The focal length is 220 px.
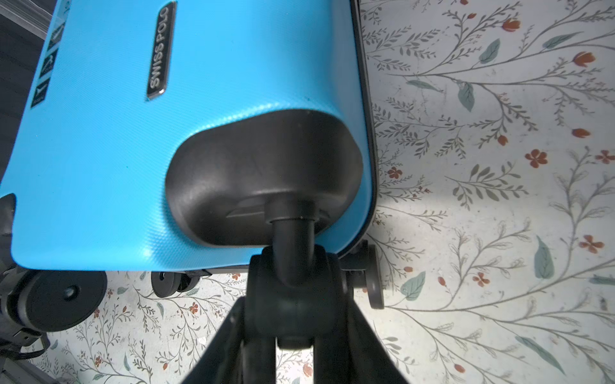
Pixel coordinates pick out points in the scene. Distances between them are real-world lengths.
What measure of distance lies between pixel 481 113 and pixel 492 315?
19.2 centimetres

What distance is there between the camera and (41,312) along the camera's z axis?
226mm

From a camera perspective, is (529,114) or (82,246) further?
(529,114)

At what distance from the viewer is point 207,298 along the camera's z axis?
0.324 metres

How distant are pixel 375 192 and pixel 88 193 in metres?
0.150

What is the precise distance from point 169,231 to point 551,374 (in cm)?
30.6

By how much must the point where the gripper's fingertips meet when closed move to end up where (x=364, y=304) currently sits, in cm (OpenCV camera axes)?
(7.8, 7.3, 14.8)

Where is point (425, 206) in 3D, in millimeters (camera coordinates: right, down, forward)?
(144, 20, 239)

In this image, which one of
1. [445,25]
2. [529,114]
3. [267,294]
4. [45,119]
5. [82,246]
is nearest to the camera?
[267,294]

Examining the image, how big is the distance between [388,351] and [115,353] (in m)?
0.447

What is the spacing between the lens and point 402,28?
0.294 m

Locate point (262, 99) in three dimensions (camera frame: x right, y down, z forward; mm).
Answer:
(-11, -28, 72)

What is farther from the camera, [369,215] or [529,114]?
[529,114]

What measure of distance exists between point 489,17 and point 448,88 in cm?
9.2

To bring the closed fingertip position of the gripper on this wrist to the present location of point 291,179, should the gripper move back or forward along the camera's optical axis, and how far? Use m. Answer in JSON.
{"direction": "back", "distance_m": 0.028}

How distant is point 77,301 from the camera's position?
247 millimetres

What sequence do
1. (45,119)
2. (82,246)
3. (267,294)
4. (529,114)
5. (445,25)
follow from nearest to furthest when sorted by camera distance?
1. (267,294)
2. (82,246)
3. (45,119)
4. (529,114)
5. (445,25)

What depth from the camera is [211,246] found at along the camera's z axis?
3.56 inches

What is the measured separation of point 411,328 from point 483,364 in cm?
6.0

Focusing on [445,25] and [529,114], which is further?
[445,25]

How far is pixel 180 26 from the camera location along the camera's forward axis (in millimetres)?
102

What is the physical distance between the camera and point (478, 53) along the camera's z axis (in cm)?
25.1

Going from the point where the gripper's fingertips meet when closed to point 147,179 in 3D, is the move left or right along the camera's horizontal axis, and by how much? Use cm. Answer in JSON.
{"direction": "left", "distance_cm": 6.1}

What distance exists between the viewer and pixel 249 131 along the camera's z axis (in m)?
0.071

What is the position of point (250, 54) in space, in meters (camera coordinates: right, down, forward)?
(-0.017, -0.045, 0.078)

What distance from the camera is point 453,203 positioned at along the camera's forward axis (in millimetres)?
230

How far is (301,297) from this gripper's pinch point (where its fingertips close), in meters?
0.028
